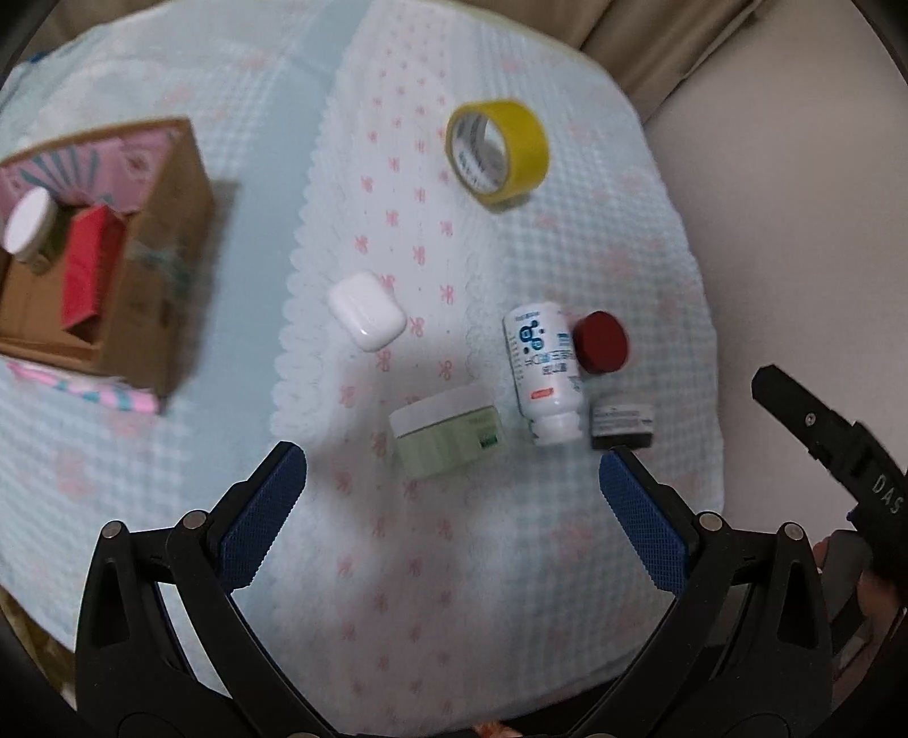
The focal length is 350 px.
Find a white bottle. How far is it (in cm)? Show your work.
Location: (537, 334)
Edge pixels: (531, 303), (560, 443)
Span in the image = sqrt((560 - 531)^2 + (443 - 303)^2) = 143 px
Real span ≈ 10.5 cm
Distance from the camera = focal length * real span / span in the image = 350 * 10.5 / 143 = 25.7 cm
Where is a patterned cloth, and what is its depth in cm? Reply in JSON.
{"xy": [493, 587], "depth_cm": 22.0}
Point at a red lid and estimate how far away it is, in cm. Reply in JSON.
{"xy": [600, 339], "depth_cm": 26.1}
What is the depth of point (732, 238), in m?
0.469
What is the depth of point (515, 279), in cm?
28.9
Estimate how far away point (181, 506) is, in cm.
16.8
